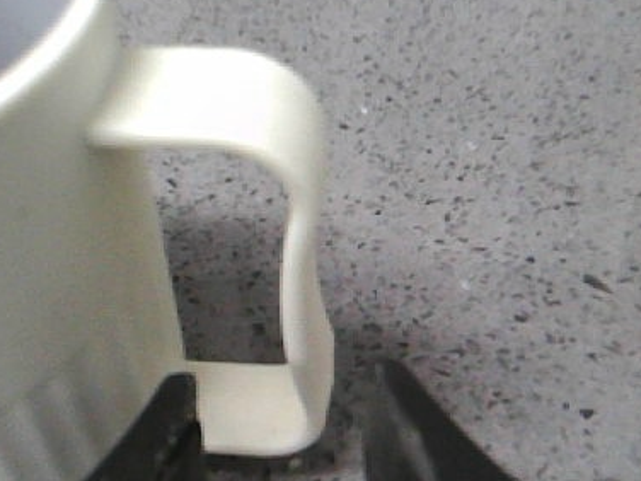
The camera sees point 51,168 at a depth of 9 centimeters.
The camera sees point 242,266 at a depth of 19 centimeters.
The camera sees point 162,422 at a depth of 10 centimeters.
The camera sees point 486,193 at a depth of 21 centimeters.
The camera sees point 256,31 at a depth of 26 centimeters.
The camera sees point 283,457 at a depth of 16 centimeters.
